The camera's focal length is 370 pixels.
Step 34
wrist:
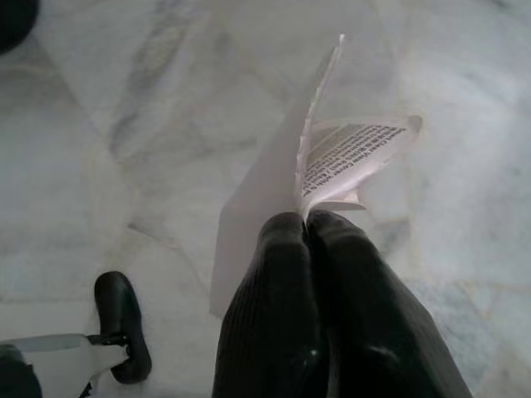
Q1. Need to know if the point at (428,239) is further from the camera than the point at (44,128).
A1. No.

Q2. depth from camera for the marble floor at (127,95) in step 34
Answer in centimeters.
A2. 75

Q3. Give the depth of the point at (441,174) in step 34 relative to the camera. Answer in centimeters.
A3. 69

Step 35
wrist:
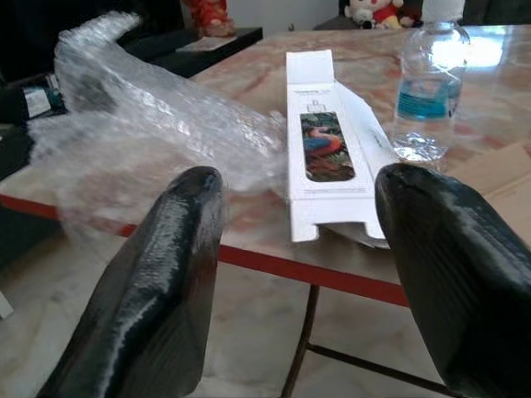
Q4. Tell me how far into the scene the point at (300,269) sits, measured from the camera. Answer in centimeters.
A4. 26

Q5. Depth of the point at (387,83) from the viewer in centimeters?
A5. 56

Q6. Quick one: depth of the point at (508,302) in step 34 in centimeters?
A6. 66

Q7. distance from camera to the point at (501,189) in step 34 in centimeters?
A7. 68

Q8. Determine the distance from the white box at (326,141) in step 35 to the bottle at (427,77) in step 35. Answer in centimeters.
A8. 10

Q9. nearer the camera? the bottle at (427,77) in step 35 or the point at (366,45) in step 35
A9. bottle at (427,77) in step 35

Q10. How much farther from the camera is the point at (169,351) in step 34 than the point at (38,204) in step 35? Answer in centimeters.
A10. 32

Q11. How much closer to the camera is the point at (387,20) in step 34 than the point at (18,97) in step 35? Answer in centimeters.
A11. 27

